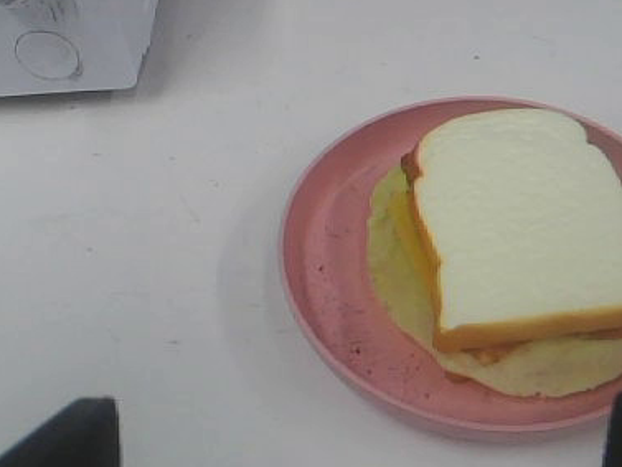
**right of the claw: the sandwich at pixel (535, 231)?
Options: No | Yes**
Yes

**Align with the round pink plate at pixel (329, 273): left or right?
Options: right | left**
left

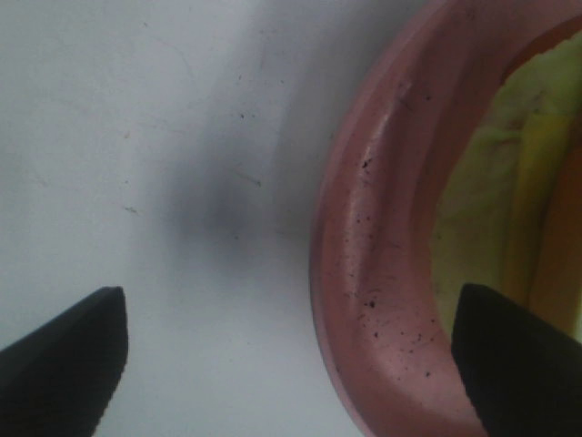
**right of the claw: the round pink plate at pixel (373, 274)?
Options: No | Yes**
Yes

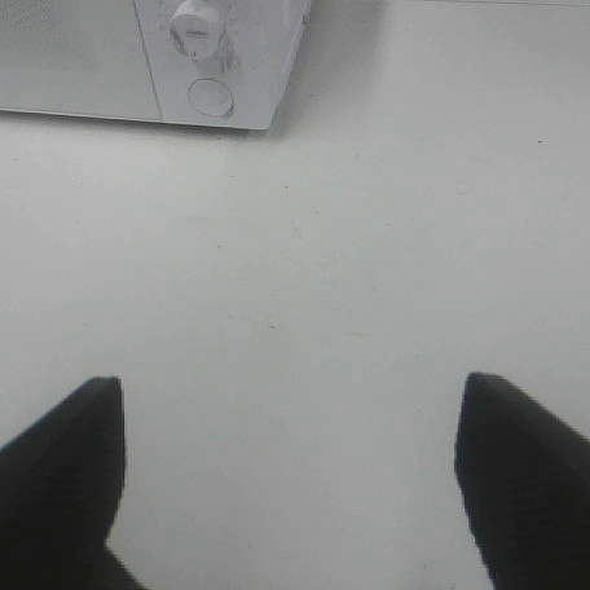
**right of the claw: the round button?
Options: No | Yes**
No

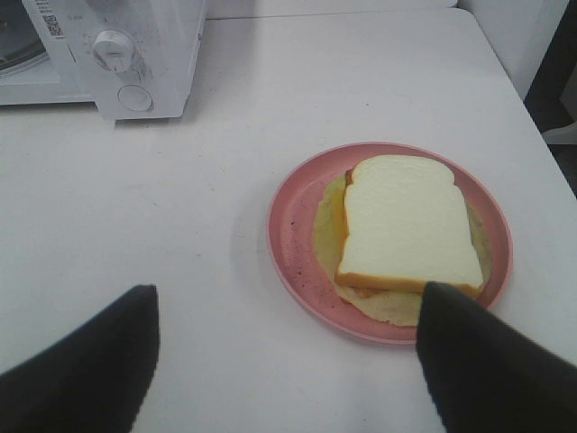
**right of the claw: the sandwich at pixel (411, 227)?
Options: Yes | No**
Yes

